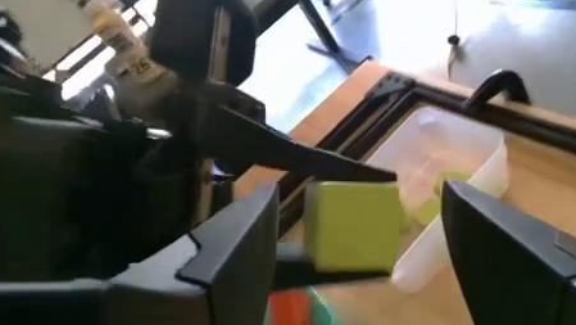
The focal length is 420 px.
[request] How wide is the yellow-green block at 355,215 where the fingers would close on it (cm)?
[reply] around 3.6 cm
